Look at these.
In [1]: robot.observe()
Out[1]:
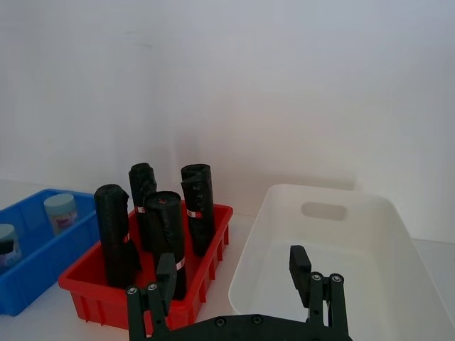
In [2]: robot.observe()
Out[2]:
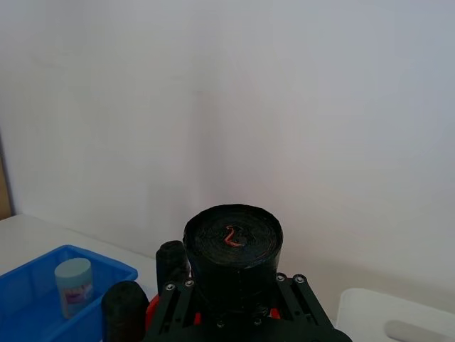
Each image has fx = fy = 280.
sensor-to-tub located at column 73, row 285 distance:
409 mm.
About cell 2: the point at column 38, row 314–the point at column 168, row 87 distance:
421 mm.
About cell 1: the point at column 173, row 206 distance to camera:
337 mm.
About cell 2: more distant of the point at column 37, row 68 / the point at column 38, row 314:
The point at column 37, row 68.
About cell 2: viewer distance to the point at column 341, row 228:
417 mm.
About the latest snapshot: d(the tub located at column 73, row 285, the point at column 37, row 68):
475 mm.
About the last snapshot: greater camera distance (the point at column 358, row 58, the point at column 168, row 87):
The point at column 168, row 87.
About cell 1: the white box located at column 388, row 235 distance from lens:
421 mm.
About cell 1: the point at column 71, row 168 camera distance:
714 mm.
